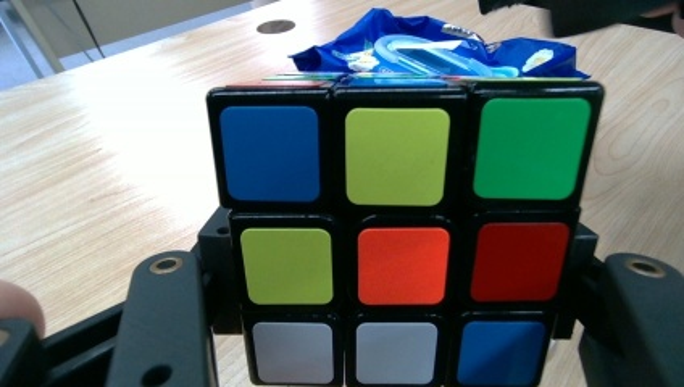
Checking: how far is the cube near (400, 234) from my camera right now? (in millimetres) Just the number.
67
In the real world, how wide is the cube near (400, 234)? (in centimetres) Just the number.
1.7
